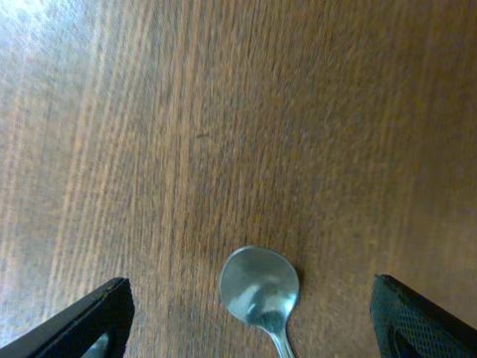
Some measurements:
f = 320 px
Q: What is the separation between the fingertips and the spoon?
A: Around 2.3 centimetres to the spoon.
